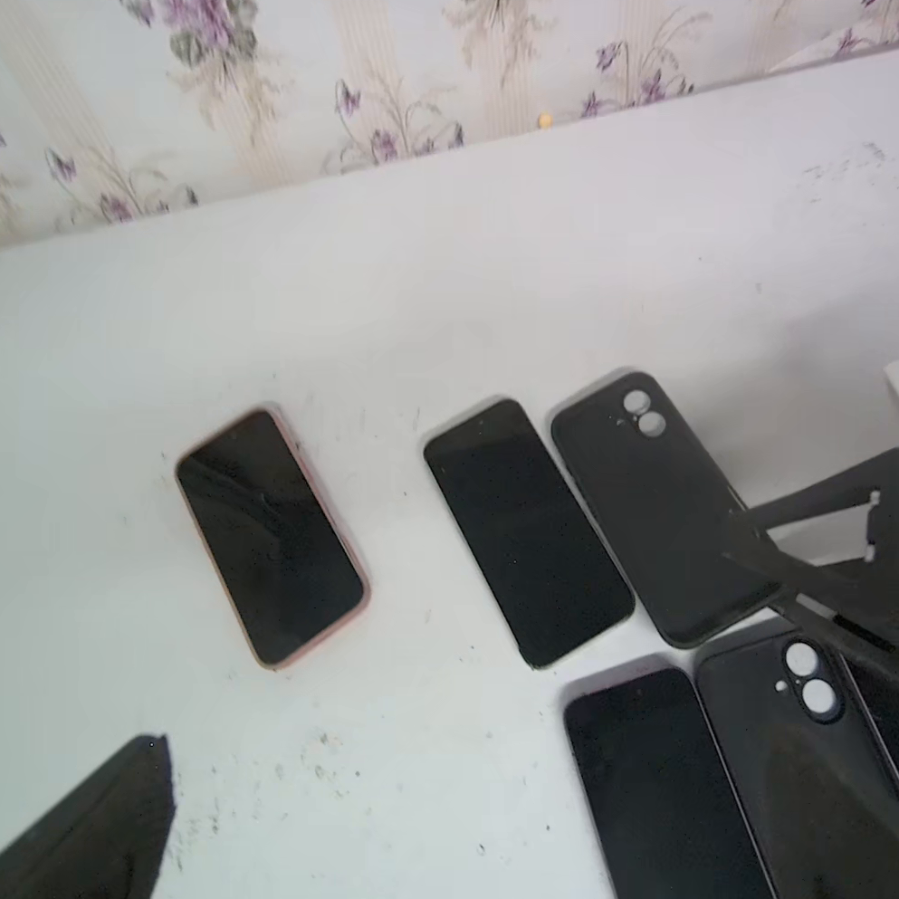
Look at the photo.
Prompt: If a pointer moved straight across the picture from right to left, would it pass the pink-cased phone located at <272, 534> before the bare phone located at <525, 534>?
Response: No

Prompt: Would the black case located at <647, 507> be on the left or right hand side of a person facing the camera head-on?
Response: Left

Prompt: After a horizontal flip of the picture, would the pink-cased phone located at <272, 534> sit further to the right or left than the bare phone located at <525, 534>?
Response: Right

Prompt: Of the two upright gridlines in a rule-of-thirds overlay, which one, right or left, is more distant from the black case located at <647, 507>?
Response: Left

